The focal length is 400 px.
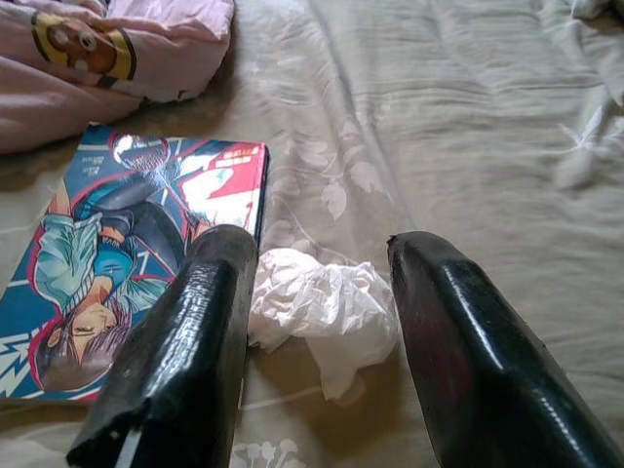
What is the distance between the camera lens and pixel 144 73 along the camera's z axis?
0.341 meters

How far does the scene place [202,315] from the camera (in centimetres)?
6.0

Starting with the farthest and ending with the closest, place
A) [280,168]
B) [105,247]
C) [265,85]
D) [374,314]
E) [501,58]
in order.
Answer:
1. [501,58]
2. [265,85]
3. [280,168]
4. [105,247]
5. [374,314]

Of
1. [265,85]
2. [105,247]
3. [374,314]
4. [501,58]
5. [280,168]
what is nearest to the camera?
[374,314]

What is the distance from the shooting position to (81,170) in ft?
1.019

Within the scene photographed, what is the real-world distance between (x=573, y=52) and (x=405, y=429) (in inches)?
19.90

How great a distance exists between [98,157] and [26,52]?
0.103 m

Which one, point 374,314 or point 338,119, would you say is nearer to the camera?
point 374,314

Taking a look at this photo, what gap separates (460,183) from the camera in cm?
34.2

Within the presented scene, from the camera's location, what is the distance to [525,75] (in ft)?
1.476

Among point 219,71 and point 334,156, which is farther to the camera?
point 219,71

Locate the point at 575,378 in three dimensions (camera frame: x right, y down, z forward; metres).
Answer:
(0.168, 0.095, 0.245)

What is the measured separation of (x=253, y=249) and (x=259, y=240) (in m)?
0.200

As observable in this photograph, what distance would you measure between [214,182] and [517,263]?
0.242m

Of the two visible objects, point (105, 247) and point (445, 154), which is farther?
point (445, 154)

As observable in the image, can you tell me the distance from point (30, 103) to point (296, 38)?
0.913 ft

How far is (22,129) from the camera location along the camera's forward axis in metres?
0.318

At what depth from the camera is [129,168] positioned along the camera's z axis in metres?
0.319

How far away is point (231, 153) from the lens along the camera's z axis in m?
0.338

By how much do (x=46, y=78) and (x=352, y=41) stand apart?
0.316 meters

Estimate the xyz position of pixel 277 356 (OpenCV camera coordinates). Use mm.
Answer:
(-19, 78, 238)

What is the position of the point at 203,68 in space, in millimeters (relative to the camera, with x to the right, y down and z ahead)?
(-100, -150, 371)

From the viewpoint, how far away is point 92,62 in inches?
12.95
